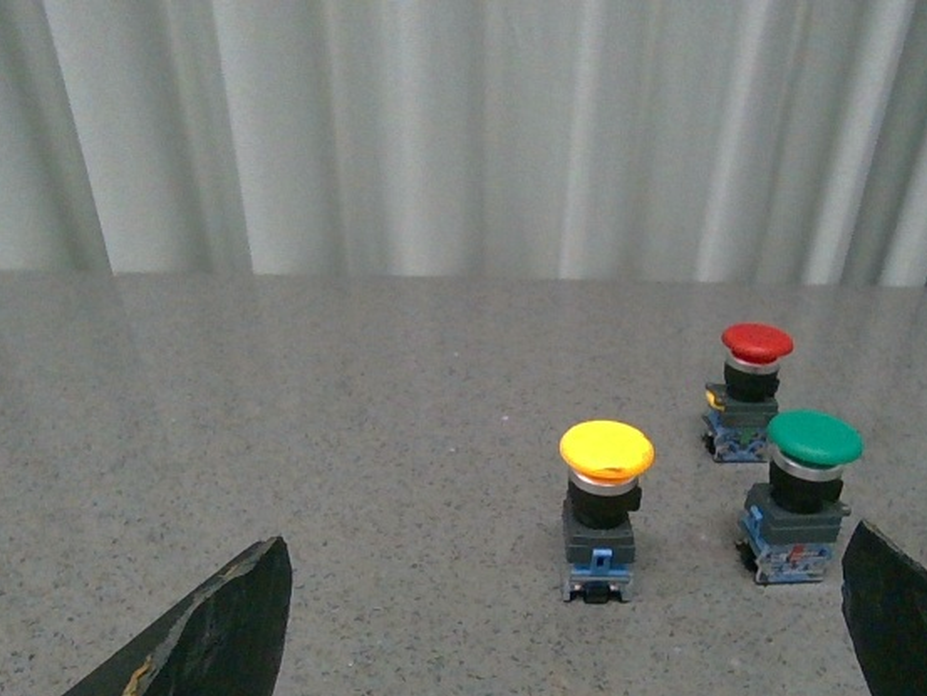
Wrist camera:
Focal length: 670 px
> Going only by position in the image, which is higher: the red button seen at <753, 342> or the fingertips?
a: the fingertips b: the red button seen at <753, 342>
b: the red button seen at <753, 342>
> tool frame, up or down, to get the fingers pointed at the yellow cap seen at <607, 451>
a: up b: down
b: down
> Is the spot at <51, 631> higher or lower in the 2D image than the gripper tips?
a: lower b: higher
a: lower
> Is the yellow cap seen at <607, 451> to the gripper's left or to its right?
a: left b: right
b: right
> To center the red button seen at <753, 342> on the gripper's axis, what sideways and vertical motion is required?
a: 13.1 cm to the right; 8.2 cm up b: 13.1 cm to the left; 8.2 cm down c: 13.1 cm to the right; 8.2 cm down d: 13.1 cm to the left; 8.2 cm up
c: 13.1 cm to the right; 8.2 cm down
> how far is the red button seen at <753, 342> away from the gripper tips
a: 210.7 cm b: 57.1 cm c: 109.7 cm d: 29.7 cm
d: 29.7 cm
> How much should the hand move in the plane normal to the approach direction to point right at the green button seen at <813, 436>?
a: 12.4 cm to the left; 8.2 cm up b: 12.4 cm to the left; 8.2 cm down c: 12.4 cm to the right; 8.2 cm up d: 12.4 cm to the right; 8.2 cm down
d: 12.4 cm to the right; 8.2 cm down
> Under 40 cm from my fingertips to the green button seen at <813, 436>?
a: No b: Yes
b: Yes
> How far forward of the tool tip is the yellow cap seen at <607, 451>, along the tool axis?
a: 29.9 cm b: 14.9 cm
b: 14.9 cm
